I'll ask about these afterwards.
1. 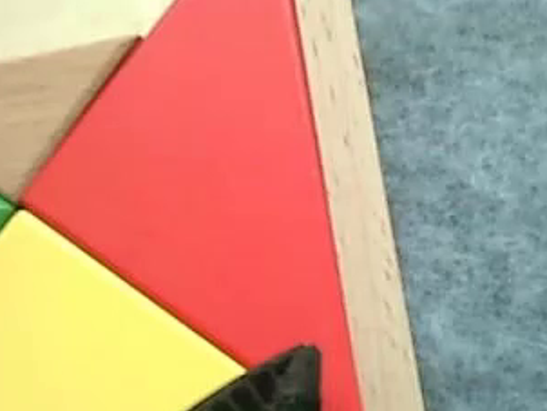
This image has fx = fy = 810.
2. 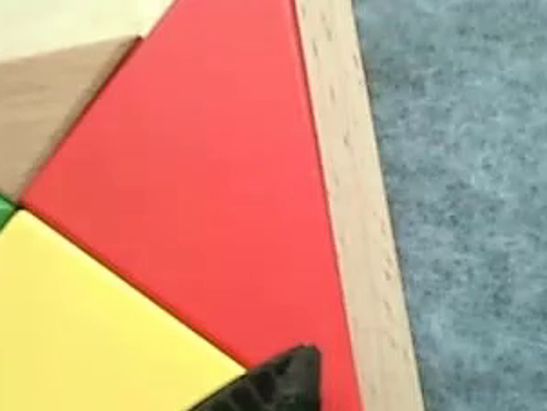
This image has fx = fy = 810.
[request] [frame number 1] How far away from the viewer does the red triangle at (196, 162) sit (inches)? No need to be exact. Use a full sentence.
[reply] The camera is separated from the red triangle at (196, 162) by 5 inches.
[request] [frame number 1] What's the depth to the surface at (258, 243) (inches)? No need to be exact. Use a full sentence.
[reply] The estimated depth of the surface at (258, 243) from the camera is 5 inches.
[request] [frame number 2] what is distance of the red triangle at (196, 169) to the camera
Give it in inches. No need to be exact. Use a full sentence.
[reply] The red triangle at (196, 169) has a depth from the camera of 5 inches.
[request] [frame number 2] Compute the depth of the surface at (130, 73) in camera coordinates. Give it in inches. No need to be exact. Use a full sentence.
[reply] The depth of the surface at (130, 73) is 6 inches.
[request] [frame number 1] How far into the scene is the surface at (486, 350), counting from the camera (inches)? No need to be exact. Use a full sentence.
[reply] The surface at (486, 350) appears at a camera distance of 5 inches.
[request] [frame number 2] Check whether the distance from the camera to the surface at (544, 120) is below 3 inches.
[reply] no
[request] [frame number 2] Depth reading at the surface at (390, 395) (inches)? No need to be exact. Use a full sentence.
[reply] Seen from the camera, the surface at (390, 395) lies at a depth of 5 inches.
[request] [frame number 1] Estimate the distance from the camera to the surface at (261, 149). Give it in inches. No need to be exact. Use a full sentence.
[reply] Measured from the camera, the surface at (261, 149) is 5 inches away.
